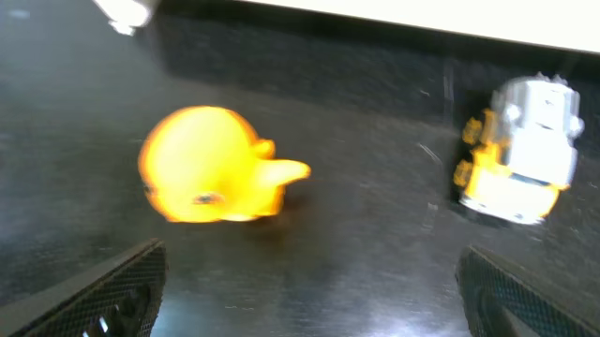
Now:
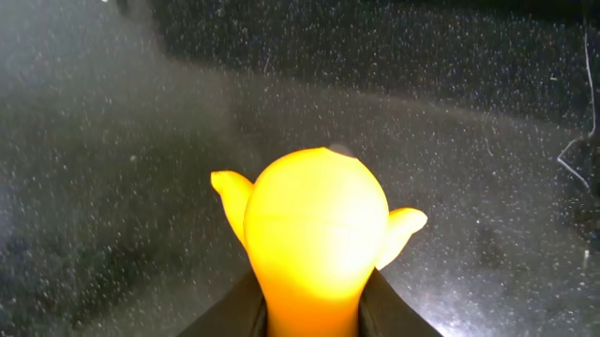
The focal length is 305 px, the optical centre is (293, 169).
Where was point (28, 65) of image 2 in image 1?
[71, 78]
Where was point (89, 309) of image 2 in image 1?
[100, 237]
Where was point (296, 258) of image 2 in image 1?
moved
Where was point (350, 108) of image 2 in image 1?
[286, 110]
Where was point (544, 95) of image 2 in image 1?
[417, 103]
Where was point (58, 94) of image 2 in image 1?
[89, 98]
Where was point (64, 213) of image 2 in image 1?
[87, 176]
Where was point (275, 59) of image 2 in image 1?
[239, 77]
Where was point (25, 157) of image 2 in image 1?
[64, 140]
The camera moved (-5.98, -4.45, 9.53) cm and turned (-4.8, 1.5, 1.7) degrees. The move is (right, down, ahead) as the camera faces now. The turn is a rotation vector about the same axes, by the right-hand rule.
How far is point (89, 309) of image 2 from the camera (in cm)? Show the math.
In image 1: (100, 237)
Lens distortion: small
With the camera's turn undone = (100, 237) rotated by (4.8, -1.5, -1.7) degrees = (94, 217)
Parallax in y = 217 - 309 = -92 px
Pixels from centre = 217 - 169 = 48 px
Depth = (focal length * move down - pixels from centre * move ahead) / parallax = (305 * (-4.45) - 48 * 9.53) / (-92) = (-1357.25 - 457.44) / (-92) = -1814.69 / (-92) = 19.7 cm
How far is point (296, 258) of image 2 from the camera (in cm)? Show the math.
In image 1: it moved, so can't triangulate
Estimated depth ≈ 6.5 cm
